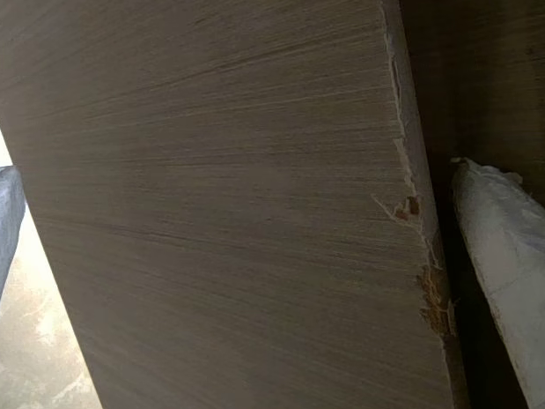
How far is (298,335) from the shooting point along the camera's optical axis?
0.162 metres

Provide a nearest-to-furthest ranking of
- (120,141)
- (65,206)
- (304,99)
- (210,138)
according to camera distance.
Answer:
(304,99) < (210,138) < (120,141) < (65,206)

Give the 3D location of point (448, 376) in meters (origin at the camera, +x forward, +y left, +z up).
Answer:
(0.131, -0.039, -0.038)

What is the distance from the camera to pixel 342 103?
0.126m

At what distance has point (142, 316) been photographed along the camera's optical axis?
232 mm

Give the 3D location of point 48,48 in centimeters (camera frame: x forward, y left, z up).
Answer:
(21.2, 8.7, 6.0)

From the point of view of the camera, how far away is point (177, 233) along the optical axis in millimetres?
188

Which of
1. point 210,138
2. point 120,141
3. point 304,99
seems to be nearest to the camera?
point 304,99

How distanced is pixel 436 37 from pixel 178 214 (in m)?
0.096

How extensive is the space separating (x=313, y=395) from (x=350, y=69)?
0.313 feet

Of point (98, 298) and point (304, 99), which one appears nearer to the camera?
point (304, 99)

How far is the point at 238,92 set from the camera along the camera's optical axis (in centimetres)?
14.5

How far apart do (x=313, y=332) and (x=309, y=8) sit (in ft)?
0.276

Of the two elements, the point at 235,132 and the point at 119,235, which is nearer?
the point at 235,132

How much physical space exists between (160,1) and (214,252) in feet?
0.248

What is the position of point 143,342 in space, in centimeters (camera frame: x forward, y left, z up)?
(24.2, 5.7, -6.1)

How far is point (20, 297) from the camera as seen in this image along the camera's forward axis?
1.674 ft

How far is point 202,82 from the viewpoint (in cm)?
15.4

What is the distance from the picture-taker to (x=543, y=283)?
0.096m

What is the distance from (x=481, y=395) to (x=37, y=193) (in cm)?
22.0

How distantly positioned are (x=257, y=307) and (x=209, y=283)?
2.2 cm

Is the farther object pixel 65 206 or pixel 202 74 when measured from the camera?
pixel 65 206

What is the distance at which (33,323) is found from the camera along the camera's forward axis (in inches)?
20.38
